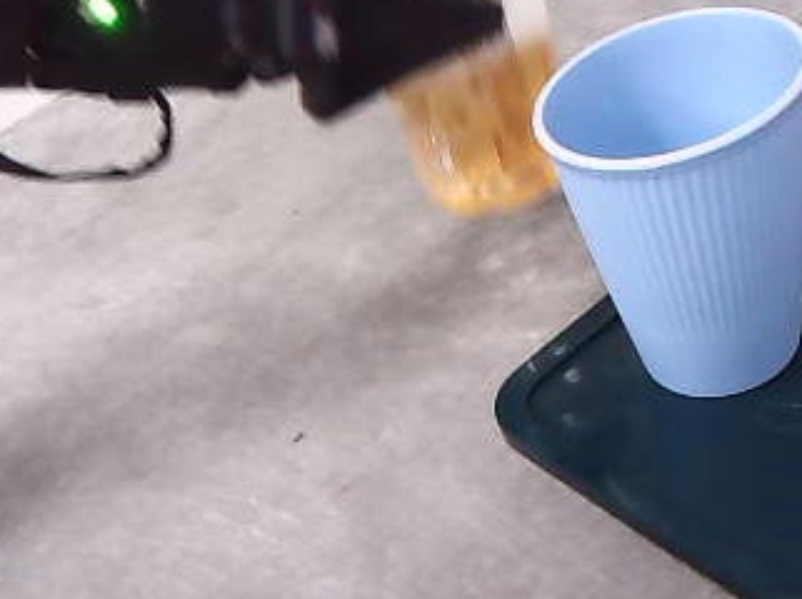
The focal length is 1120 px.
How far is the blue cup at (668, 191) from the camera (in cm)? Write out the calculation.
Real size ≈ 12.2 cm
Edge pixels: (660, 384), (676, 12)
Apparent size = √((676 − 660)² + (384 − 12)²) = 372 px
Distance = focal length × real size ÷ apparent size = 1120 × 12.2 ÷ 372 = 36.7 cm
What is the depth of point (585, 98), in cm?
36.2
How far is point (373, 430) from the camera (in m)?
0.444
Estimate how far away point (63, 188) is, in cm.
69.7
